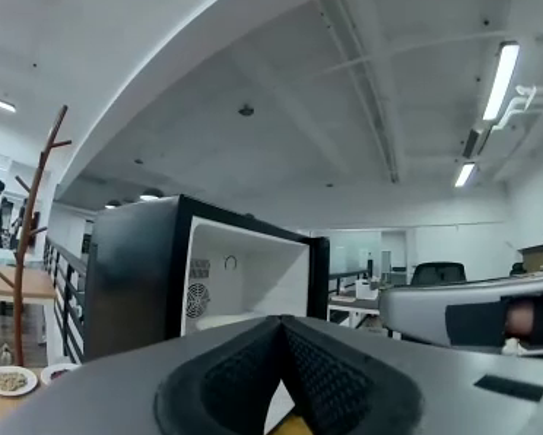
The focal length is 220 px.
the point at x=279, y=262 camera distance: 23.0 inches
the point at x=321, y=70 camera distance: 85.6 inches
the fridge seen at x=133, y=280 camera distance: 10.5 inches
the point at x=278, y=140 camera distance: 148.0 inches
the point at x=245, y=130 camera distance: 137.8 inches
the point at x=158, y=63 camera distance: 38.3 inches
